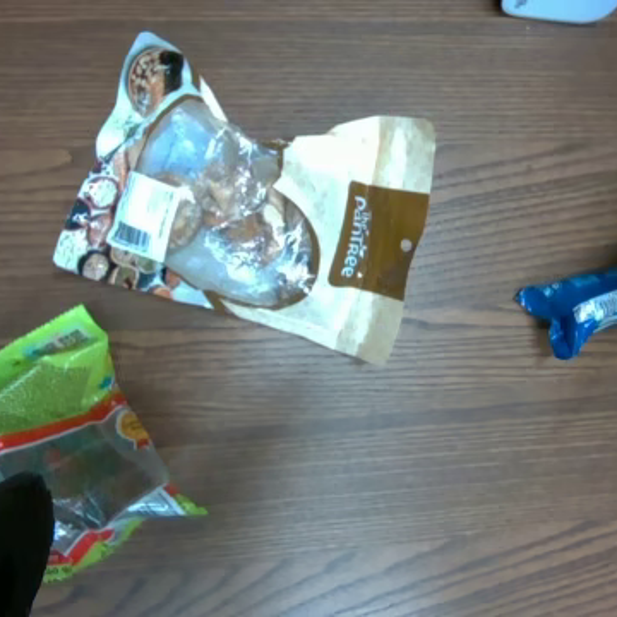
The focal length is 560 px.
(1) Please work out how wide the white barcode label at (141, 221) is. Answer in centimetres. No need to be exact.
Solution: 4 centimetres
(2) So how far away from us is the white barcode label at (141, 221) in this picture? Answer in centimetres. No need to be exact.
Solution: 34 centimetres
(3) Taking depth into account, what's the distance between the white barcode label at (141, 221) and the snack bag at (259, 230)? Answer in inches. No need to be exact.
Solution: 3 inches
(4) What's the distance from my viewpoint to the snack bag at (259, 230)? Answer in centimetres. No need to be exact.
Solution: 36 centimetres
